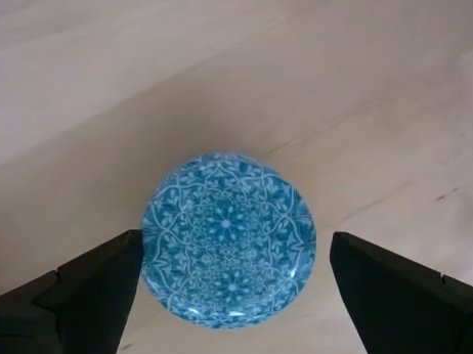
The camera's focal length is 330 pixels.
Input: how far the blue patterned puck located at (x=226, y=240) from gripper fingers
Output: about 0.5 cm
